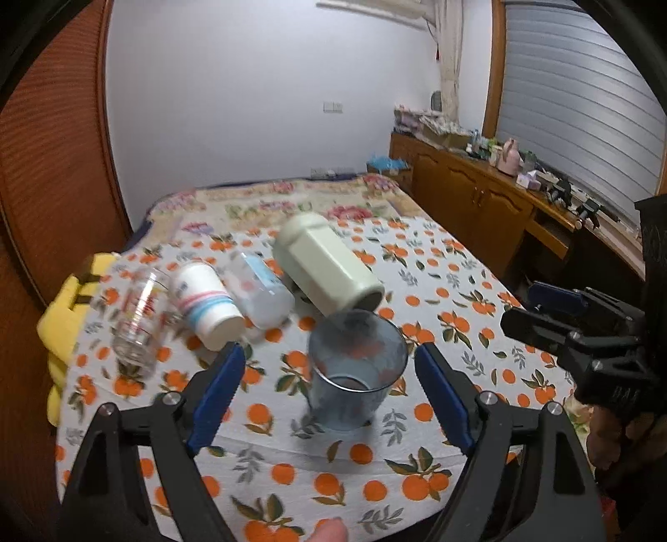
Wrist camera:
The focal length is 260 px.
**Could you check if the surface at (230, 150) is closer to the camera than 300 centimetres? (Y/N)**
Y.

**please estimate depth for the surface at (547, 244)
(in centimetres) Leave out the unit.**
95.0

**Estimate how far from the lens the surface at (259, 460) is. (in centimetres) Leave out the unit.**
17.2

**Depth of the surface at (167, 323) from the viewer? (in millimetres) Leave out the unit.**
273

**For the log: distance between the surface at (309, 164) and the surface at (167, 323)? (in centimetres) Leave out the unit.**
215.9

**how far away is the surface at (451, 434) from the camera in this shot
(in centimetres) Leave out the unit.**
7.0

